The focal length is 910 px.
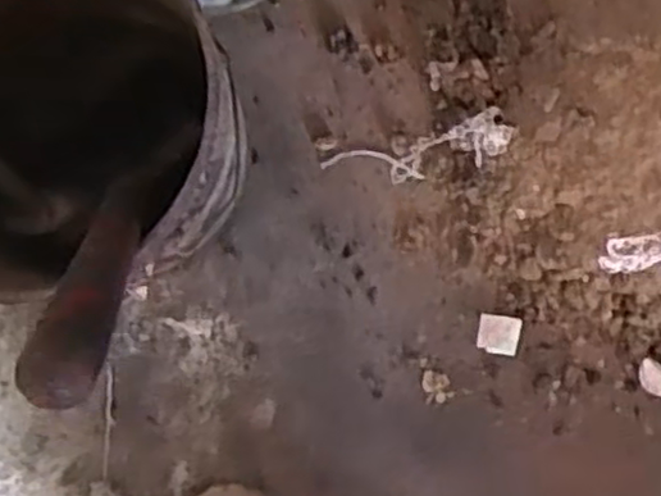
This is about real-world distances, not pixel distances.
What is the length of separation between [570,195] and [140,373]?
0.501 m

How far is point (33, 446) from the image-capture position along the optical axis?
99.8cm

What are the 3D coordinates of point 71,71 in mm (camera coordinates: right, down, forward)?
(-259, -176, 896)

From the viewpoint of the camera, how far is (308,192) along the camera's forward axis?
3.279 ft

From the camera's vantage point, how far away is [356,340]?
3.290 feet

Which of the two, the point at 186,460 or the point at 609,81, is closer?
the point at 609,81

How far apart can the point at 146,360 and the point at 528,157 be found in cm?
46.7

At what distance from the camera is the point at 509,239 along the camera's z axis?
98.1 cm

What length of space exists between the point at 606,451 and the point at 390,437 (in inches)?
9.15

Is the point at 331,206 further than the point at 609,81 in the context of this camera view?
Yes

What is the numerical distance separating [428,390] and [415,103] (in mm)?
315

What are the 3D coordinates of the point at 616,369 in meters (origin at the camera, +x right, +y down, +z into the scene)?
(0.309, 0.131, 0.990)

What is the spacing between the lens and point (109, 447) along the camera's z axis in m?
1.004

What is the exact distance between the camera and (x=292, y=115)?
1005mm

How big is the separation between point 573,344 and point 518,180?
0.188 meters

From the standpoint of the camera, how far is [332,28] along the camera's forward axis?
1002mm

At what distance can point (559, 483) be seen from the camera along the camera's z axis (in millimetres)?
987

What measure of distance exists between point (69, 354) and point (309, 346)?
64.7cm

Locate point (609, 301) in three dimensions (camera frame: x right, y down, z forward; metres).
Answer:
(0.297, 0.057, 0.974)

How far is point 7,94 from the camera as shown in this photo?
816mm
